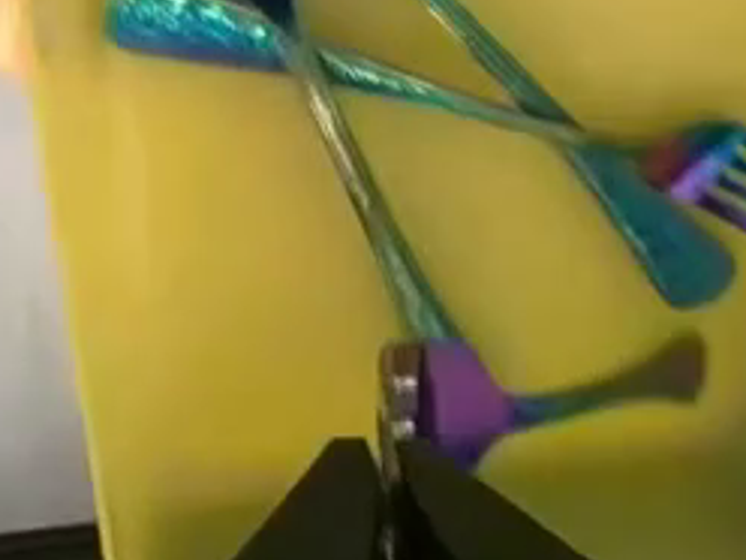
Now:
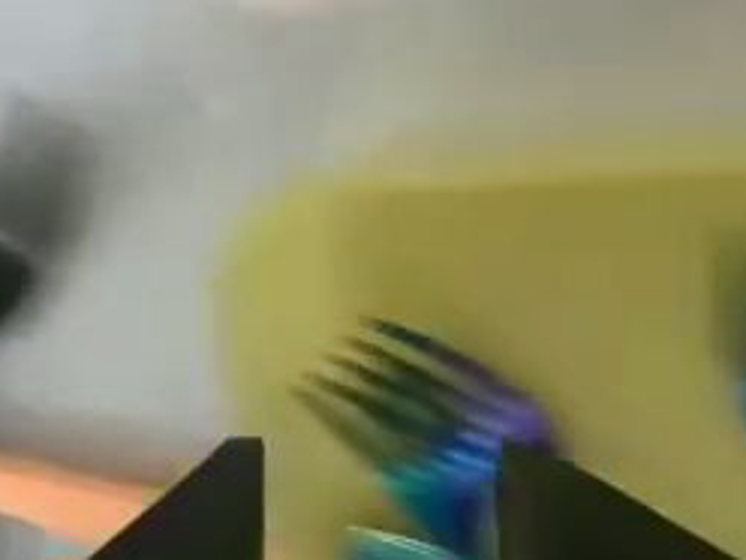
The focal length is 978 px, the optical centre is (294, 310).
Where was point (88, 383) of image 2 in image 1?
out of view
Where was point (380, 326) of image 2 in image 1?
out of view
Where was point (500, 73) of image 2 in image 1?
out of view
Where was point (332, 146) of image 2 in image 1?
out of view
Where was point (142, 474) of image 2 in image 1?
out of view
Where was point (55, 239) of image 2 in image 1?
out of view
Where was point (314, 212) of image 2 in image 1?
out of view
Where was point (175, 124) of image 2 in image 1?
out of view
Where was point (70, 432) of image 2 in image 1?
out of view
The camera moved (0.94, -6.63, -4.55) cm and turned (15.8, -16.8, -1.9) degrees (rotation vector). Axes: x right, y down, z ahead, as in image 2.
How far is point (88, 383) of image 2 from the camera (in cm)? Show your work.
In image 1: out of view, so can't triangulate
Depth by eye ≈ 24.4 cm
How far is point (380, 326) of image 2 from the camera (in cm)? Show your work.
In image 1: out of view, so can't triangulate
Depth by eye ≈ 22.9 cm
